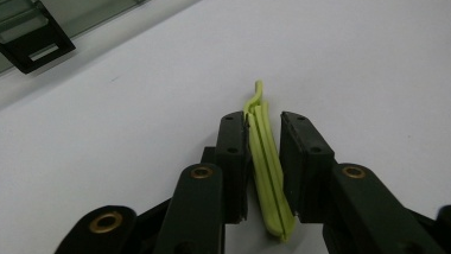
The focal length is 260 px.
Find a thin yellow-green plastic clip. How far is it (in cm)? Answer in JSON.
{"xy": [278, 215], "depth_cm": 9.3}
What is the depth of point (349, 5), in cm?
15.9
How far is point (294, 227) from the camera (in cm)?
9.5
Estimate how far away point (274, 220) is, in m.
0.093
